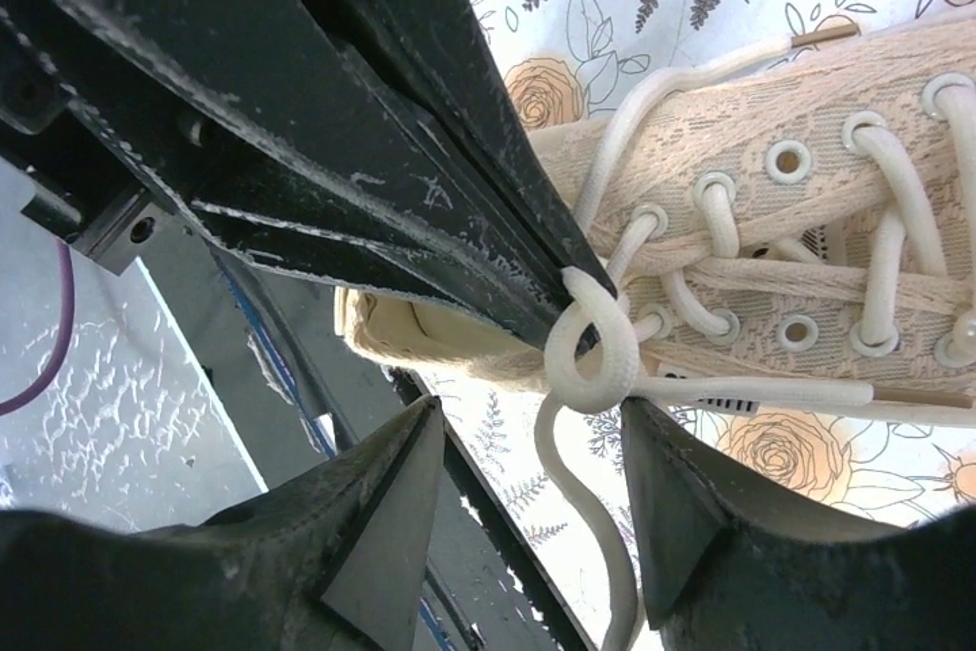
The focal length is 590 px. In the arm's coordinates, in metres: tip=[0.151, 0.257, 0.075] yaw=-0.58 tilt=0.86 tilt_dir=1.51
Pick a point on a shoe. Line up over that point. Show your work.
Shoe: at (838, 206)
Going straight down, the gripper lands at: (633, 356)
Offset right in the image: about 0.066 m
Offset up in the image: about 0.048 m
Image right, in the arm's axes = (cos(yaw), sin(yaw)) = (cos(-0.58), sin(-0.58)) = (0.836, -0.548)
Image up, in the arm's axes = (-sin(yaw), cos(yaw)) = (0.548, 0.836)
Move = offset right * image right + offset up * image up = 0.066 * (0.836, -0.548) + 0.048 * (0.548, 0.836) = (0.081, 0.004) m
Target = tip + move = (0.151, 0.257) + (0.081, 0.004) = (0.232, 0.261) m
Distance to move = sqrt(0.081^2 + 0.004^2) = 0.081 m
Lined up already (within 0.02 m)? 0.081 >= 0.02, so no
